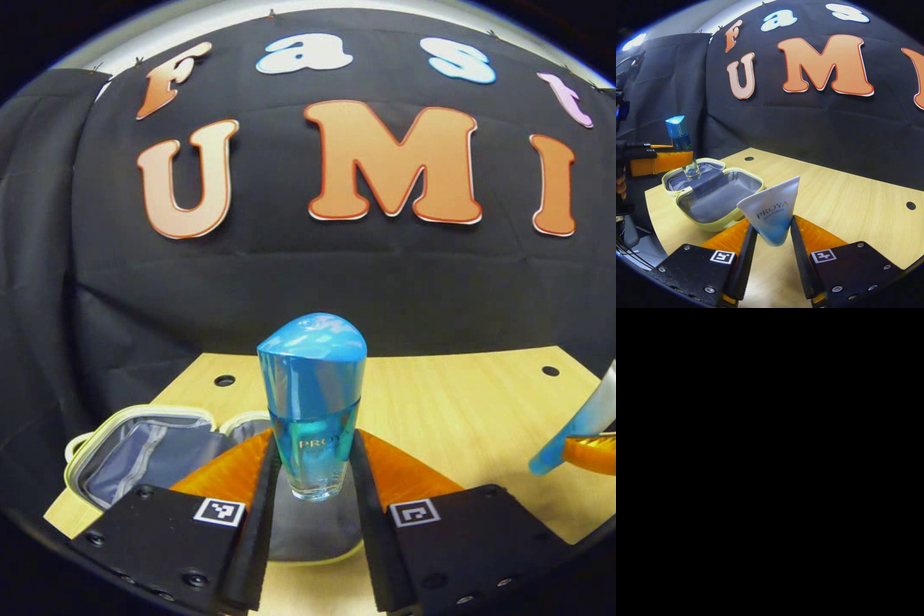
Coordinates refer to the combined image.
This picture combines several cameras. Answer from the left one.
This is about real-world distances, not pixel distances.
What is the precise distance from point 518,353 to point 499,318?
0.164 m

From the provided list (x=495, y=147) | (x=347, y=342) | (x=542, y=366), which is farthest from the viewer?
(x=542, y=366)

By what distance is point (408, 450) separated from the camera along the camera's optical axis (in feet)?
1.290

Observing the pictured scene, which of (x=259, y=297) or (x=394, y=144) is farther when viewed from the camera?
(x=259, y=297)

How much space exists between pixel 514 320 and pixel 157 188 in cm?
104.4

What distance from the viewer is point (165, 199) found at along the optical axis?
0.579 m

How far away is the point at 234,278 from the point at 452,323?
22.81 inches

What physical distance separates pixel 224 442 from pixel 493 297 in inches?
27.71

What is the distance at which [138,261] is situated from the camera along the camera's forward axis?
671mm

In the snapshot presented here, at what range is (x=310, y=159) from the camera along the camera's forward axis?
1.648ft

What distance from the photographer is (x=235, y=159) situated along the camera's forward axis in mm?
511

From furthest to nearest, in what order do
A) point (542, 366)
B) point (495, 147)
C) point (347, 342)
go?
point (542, 366) → point (495, 147) → point (347, 342)

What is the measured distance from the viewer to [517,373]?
54.0 centimetres

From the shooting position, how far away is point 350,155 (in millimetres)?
479

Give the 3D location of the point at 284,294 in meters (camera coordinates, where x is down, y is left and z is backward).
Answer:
(-0.037, 0.058, -0.672)

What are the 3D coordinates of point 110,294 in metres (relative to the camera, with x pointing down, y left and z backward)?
(-0.053, 0.655, -0.732)

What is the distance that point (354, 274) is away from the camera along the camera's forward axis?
618 millimetres

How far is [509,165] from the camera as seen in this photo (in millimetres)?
418

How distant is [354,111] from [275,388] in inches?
23.84

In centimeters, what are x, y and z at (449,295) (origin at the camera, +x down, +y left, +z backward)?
(-3.6, -34.6, -60.7)

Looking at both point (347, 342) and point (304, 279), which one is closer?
point (347, 342)

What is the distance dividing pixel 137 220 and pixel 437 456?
36.40 inches

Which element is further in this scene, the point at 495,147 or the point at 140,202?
the point at 140,202
